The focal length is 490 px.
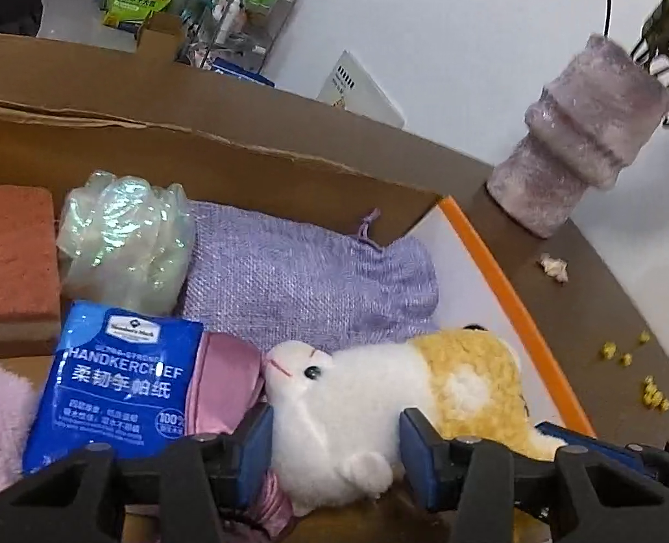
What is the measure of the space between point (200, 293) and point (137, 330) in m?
0.038

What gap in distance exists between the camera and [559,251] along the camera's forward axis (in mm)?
563

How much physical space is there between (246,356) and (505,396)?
9.8cm

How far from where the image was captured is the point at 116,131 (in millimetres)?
189

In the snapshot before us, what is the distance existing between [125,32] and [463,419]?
2.648 meters

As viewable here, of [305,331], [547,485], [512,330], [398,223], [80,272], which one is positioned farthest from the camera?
[398,223]

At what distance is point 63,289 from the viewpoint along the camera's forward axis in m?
0.167

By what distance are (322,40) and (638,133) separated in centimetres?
129.4

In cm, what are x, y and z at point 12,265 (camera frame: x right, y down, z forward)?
(-12.3, -0.4, 15.6)

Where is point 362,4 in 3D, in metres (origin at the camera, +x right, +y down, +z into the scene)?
(0.084, -0.828, 1.339)

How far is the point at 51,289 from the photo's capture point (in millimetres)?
159

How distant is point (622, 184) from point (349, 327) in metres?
0.627

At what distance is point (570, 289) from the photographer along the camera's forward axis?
495 mm

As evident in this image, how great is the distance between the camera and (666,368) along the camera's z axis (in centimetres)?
51.1

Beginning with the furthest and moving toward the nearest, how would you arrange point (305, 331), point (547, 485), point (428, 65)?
point (428, 65)
point (305, 331)
point (547, 485)

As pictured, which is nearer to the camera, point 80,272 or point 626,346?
point 80,272

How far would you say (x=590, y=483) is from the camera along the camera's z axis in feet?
0.243

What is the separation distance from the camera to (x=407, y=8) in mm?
1155

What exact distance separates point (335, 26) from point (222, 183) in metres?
1.447

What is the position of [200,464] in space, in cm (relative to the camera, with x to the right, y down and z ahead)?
(-2.6, 3.7, 8.7)

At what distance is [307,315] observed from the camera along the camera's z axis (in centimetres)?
22.0

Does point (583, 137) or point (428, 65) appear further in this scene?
point (428, 65)

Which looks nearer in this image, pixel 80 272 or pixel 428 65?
pixel 80 272
